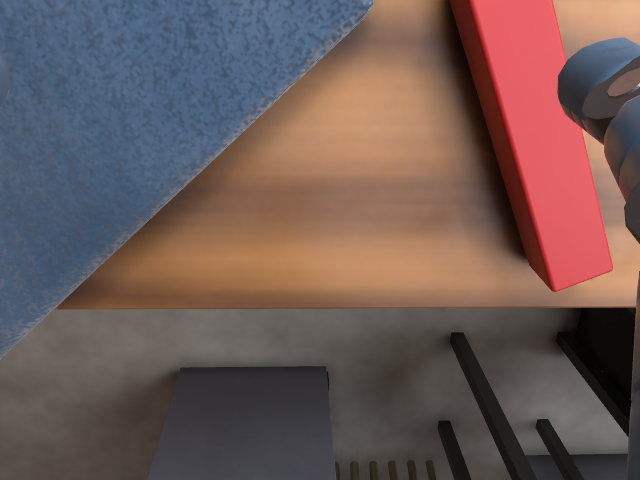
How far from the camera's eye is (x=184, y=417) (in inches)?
45.35

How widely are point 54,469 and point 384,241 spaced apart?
1.494m

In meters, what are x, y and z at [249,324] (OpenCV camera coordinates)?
(-0.164, 0.196, 1.267)

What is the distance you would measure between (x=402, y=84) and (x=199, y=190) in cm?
9.9

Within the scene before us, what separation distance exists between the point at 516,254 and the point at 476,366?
3.231ft

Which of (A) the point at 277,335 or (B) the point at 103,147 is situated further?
(A) the point at 277,335

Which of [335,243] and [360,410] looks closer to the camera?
[335,243]

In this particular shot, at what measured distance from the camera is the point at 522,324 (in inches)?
51.20

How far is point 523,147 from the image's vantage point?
21.2 centimetres

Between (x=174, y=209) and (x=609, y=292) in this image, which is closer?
(x=174, y=209)

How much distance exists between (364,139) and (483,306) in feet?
0.349

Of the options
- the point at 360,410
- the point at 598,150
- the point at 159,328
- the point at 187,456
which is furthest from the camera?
the point at 360,410

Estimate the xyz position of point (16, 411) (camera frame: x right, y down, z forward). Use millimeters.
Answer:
(-745, 421, 1339)

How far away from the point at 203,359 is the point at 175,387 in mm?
94

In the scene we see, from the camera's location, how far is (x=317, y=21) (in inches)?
7.72

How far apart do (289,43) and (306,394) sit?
1111 mm

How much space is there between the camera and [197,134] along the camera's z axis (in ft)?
0.692

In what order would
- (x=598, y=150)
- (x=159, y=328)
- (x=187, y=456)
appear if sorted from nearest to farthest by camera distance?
(x=598, y=150), (x=187, y=456), (x=159, y=328)

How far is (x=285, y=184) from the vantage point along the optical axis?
0.799ft

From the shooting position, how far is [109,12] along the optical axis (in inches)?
7.56

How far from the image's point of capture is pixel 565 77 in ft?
0.440

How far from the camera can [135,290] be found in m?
0.262

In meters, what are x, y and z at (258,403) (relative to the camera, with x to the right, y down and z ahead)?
(-0.135, 0.359, 1.197)
